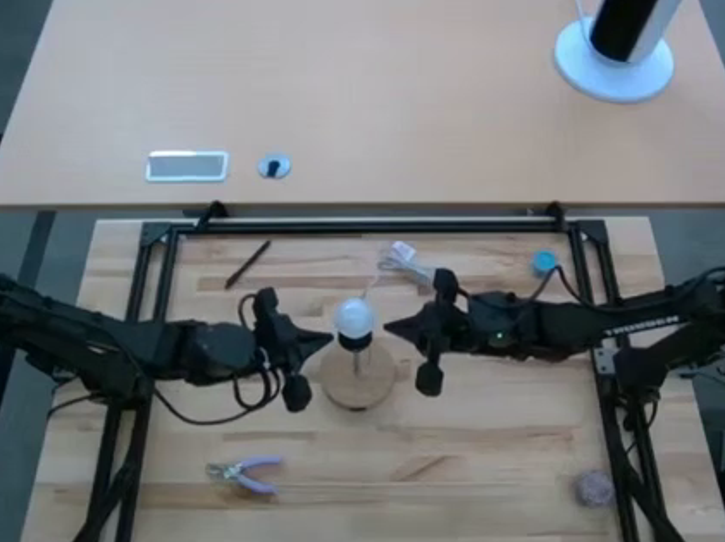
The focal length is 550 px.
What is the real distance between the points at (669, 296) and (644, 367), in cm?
22.6
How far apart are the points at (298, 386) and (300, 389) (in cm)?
0.6
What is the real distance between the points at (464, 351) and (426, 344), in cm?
5.6
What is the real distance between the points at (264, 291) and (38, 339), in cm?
32.8
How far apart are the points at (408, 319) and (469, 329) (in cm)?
9.9
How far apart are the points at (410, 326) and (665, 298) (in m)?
0.347
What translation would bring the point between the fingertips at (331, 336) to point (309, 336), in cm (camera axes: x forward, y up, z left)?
-2.7, 0.2, 3.3
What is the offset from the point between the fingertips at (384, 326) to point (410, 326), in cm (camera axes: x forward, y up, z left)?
-1.7, 0.1, -3.9
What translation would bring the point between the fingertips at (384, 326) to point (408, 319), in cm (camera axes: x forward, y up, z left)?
-2.4, 1.1, -3.6
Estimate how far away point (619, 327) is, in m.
0.710
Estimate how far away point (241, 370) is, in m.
0.771
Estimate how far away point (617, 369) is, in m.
0.921
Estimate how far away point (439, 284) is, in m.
0.820
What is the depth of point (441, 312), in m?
0.746
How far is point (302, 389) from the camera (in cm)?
76.8
